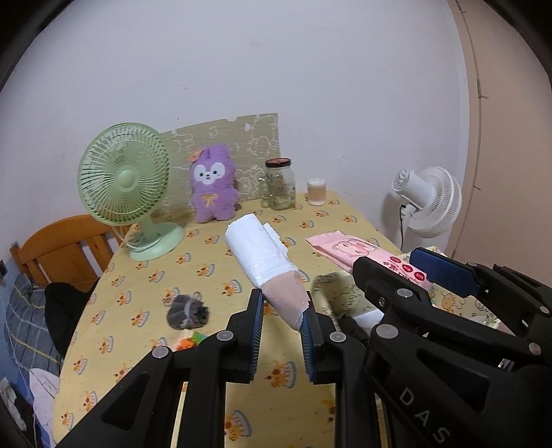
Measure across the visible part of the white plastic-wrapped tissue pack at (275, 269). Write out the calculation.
Actual span: about 2.7 cm
Edges: (252, 284), (289, 261)
Span in the image = sqrt((289 - 252)^2 + (284 - 261)^2) = 44 px
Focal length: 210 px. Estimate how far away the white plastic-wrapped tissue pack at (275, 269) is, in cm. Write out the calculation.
Distance from the camera = focal length * actual span / span in the image = 210 * 2.7 / 44 = 12.9 cm
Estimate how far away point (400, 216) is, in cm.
68.5
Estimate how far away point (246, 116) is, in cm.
55.6
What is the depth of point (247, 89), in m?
0.509
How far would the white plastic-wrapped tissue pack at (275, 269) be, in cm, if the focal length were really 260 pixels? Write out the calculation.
Distance from the camera = focal length * actual span / span in the image = 260 * 2.7 / 44 = 16.0 cm
